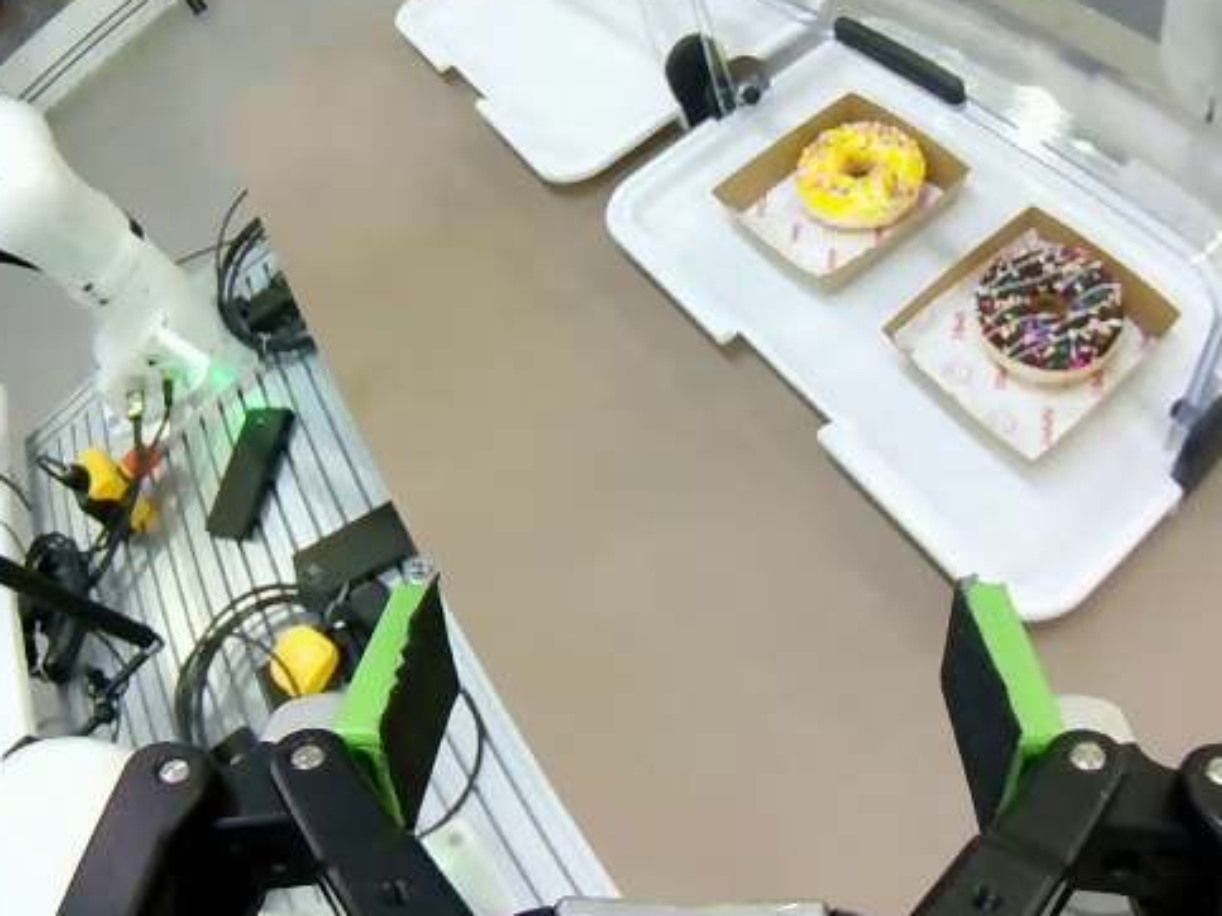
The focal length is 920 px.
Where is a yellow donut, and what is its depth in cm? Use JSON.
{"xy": [861, 175], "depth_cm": 64.6}
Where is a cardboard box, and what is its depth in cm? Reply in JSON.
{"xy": [826, 254], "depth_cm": 62.7}
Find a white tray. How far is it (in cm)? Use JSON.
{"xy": [1046, 525], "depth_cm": 47.8}
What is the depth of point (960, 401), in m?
0.521
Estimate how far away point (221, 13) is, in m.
3.346
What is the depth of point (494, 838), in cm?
61.9
